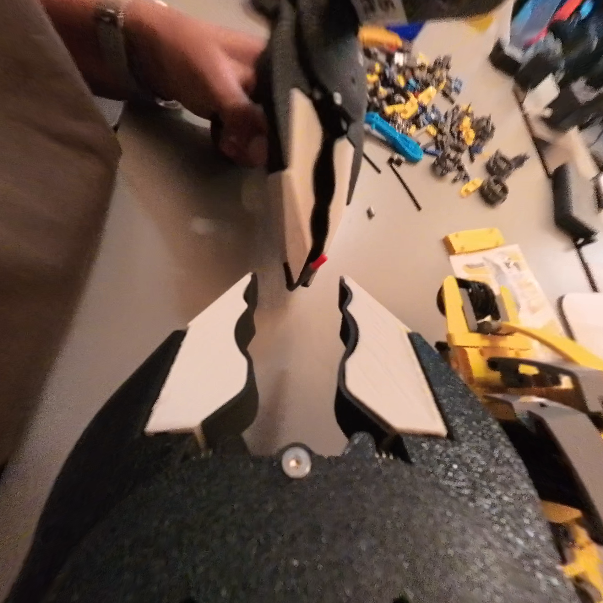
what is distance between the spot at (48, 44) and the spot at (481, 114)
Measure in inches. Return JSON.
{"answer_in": 21.5}

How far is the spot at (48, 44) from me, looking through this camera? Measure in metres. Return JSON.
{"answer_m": 0.114}

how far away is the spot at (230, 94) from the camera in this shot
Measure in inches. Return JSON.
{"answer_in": 6.2}

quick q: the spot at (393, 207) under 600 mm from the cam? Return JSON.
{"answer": true}

